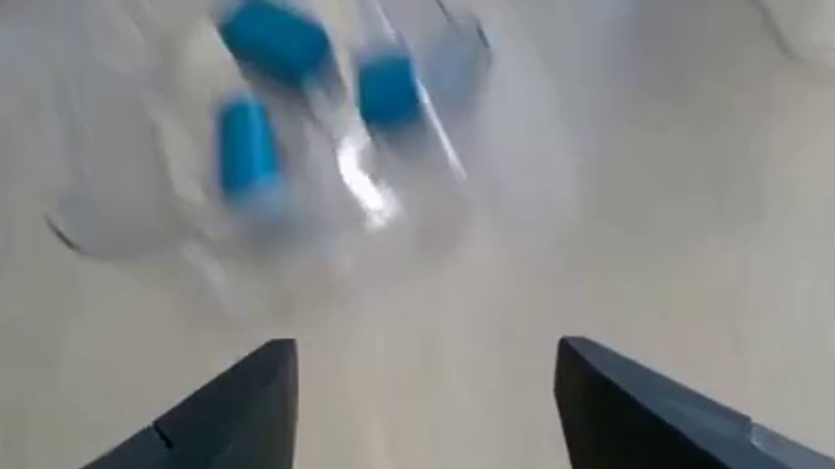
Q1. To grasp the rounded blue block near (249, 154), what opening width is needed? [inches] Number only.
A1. 1.1

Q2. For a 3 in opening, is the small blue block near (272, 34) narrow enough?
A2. yes

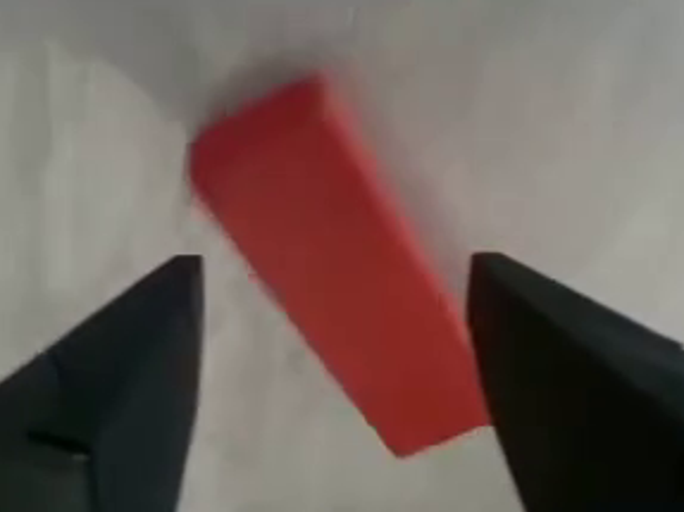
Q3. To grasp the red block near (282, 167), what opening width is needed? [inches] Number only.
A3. 1.1

